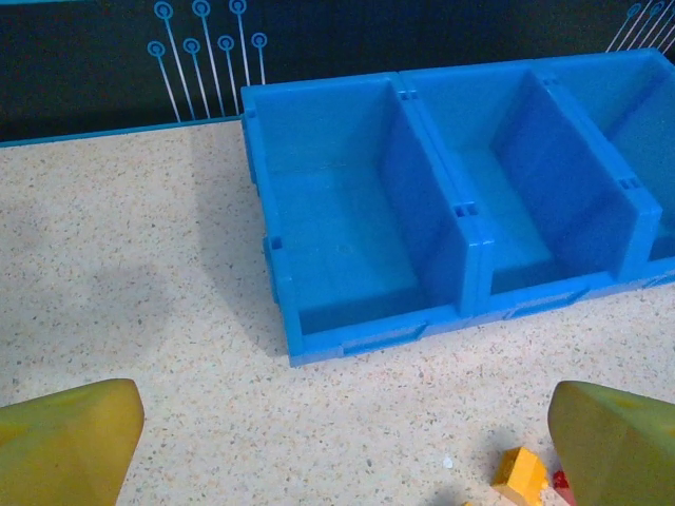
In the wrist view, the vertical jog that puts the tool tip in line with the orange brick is 209 millimetres down.
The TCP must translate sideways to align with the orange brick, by 130 millimetres to the right.
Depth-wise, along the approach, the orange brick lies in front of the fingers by 127 millimetres.
